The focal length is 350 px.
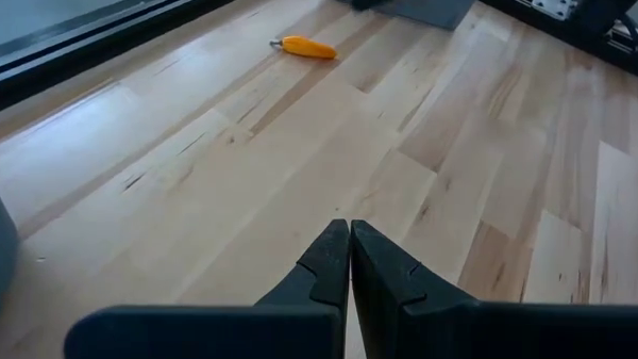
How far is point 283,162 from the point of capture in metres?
0.26

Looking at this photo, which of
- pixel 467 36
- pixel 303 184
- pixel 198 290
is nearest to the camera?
pixel 198 290

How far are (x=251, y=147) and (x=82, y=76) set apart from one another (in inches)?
5.64

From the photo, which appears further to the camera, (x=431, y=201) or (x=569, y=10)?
(x=569, y=10)

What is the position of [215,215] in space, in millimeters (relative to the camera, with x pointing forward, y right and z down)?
(220, -66, 23)

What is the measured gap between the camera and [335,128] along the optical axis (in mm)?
288

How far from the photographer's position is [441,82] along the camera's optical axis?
1.188 feet

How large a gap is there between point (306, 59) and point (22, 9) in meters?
1.95

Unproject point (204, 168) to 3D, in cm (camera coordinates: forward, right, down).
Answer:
(23.9, -7.9, -0.7)

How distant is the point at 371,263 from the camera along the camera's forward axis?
7.6cm

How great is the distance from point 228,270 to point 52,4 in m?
2.09

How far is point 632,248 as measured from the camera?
0.911 feet

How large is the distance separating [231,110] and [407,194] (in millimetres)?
154

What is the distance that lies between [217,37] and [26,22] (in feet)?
5.90

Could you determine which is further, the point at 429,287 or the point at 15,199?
the point at 15,199

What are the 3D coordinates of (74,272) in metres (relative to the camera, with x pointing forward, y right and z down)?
(0.183, -0.131, 0.049)

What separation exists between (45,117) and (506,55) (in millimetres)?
479

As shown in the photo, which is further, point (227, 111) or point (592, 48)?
point (592, 48)

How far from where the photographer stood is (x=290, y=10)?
0.38 metres

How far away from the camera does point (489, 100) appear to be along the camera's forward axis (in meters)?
0.36

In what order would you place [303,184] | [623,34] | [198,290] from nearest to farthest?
[198,290] → [303,184] → [623,34]

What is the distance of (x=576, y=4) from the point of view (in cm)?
47.7

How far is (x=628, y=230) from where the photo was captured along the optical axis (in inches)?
11.35
